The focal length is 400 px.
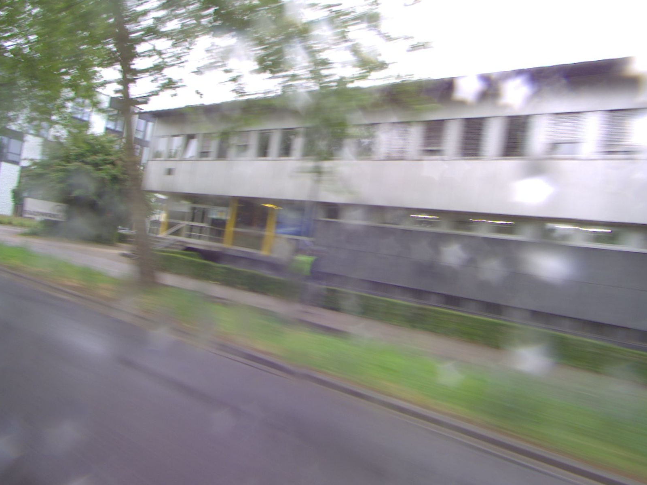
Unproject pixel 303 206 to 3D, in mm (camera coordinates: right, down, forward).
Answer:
(-1005, -1727, 19875)

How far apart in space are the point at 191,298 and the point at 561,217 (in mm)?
11738

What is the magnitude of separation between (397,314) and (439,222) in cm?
603

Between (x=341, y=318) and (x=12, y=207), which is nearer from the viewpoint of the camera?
(x=341, y=318)

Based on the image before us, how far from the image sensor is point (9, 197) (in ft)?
155

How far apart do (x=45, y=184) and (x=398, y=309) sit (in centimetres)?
2972

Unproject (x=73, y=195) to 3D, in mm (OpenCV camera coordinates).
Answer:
(-16725, -3025, 27020)

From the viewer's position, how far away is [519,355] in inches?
347

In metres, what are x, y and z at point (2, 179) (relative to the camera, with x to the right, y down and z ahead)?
(-37.06, -7.01, 46.81)

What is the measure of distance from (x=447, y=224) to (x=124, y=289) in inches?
457

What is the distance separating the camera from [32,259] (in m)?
11.2

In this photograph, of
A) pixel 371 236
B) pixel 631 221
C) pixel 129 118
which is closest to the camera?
pixel 129 118

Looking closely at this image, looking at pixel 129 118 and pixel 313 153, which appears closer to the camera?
pixel 313 153

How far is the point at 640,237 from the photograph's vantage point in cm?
1218

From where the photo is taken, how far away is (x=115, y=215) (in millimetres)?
30827

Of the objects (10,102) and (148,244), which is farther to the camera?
(10,102)

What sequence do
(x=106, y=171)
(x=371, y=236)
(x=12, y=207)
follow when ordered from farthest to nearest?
(x=12, y=207) > (x=106, y=171) > (x=371, y=236)

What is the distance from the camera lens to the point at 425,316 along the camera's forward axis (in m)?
10.5

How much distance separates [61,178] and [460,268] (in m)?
27.3

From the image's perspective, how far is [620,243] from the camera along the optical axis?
12.8 meters

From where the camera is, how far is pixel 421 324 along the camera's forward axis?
1043cm

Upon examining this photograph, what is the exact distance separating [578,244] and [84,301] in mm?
14038

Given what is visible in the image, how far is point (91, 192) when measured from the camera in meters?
28.2
